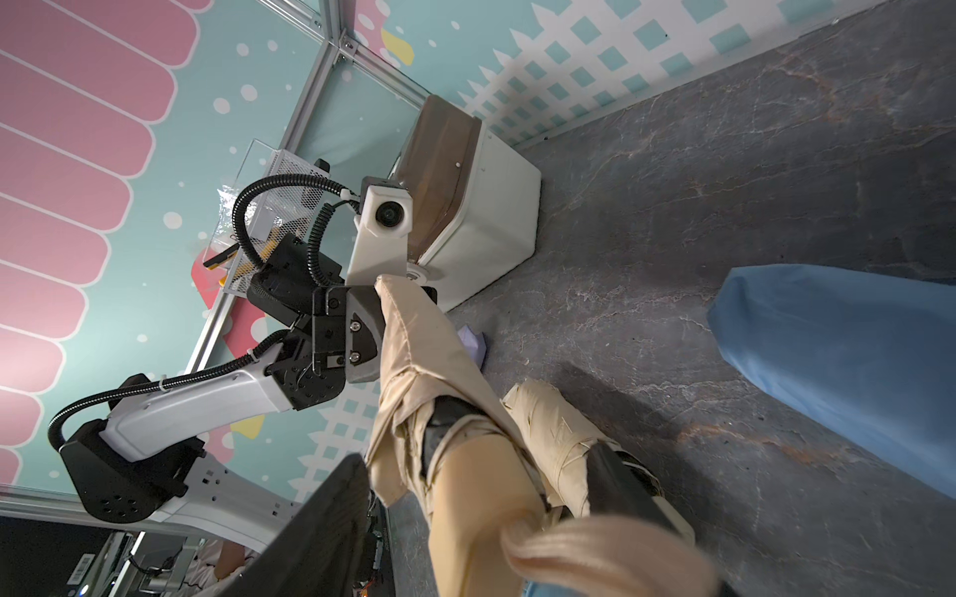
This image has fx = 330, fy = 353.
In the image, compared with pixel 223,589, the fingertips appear higher.
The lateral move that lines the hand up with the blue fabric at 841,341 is 16.9 cm right.
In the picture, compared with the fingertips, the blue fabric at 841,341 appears higher.
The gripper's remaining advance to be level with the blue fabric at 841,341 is 6.5 cm.
